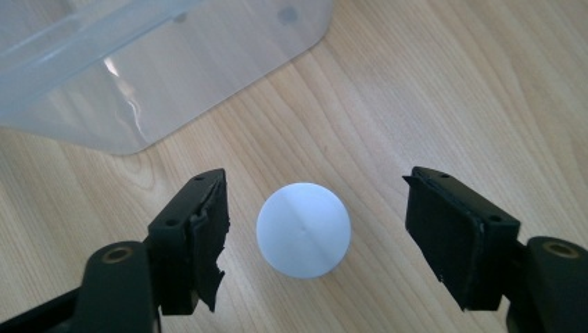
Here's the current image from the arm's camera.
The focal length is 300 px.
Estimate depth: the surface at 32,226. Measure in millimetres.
Roughly 180mm.
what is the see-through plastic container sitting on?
a wood-grain surface
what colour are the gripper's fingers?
the gripper's fingers are black.
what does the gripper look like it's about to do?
pick up the round cap
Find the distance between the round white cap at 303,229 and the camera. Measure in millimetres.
Roughly 127mm.
